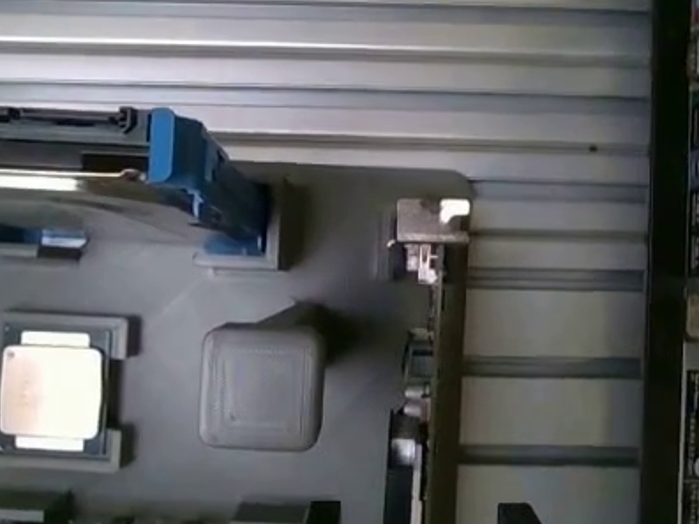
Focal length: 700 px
- I'd like the distance from the camera to the spot at [484, 207].
[A] 44.1 cm [B] 31.3 cm [C] 62.2 cm [D] 22.2 cm
- B
- Of the square silver chip at [50, 396] and the spot at [168, 157], which lies nearer to the camera?
[A] the square silver chip at [50, 396] [B] the spot at [168, 157]
- B
- Looking at this photo, what's the depth of the spot at [615, 200]?
[A] 31.2 cm [B] 46.0 cm [C] 14.3 cm [D] 21.1 cm
- A
- Find the depth of the spot at [64, 53].
[A] 17.1 cm [B] 59.0 cm [C] 31.8 cm [D] 9.2 cm
- C
- From the camera, how far is the spot at [320, 140]?
[A] 87.1 cm [B] 52.3 cm [C] 31.5 cm
- C
- How much is the distance from the square silver chip at [50, 396] to the spot at [615, 200]?
[A] 8.2 cm [B] 14.6 cm [C] 4.6 cm [D] 26.0 cm
- D
- Which is further into the scene, the spot at [154, 127] or the spot at [556, 230]?
[A] the spot at [556, 230] [B] the spot at [154, 127]
- A
